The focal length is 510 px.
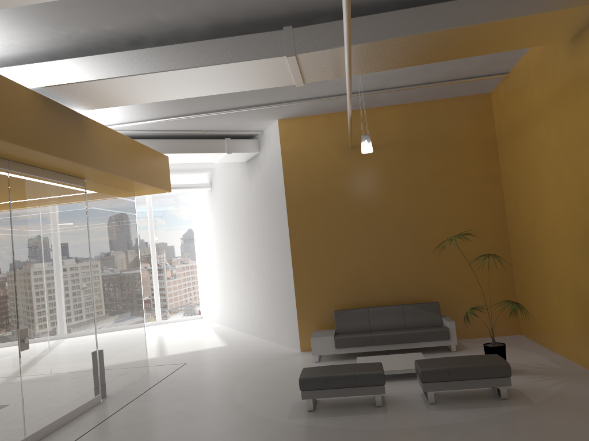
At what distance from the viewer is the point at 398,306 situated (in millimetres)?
9161

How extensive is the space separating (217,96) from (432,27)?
3.89 m

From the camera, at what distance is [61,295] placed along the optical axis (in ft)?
22.0

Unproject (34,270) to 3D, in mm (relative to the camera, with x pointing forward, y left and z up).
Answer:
(6204, 3166, -612)

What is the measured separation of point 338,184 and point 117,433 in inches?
227

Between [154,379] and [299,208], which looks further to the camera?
[299,208]

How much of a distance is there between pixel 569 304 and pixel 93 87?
267 inches

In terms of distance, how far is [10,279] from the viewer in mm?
5753

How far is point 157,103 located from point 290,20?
329 cm

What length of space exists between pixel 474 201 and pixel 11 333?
7.68 metres

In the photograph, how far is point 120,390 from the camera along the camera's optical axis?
8.03m

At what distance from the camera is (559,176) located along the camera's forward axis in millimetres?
6869

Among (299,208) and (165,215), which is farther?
(165,215)

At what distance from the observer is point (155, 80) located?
5917 mm

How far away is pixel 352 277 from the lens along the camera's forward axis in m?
9.64

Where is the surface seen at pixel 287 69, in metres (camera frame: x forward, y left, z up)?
(5.92, 0.08, 1.76)

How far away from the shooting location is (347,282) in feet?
31.6

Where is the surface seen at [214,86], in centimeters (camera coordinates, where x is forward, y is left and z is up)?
(631, 99, 166)

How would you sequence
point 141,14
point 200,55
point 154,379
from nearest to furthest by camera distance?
point 141,14 < point 200,55 < point 154,379

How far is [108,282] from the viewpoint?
802cm

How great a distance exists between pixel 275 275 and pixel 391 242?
2541mm

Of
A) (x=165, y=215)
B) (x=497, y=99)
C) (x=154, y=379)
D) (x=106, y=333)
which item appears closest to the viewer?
(x=106, y=333)

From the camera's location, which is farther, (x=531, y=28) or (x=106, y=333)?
(x=106, y=333)
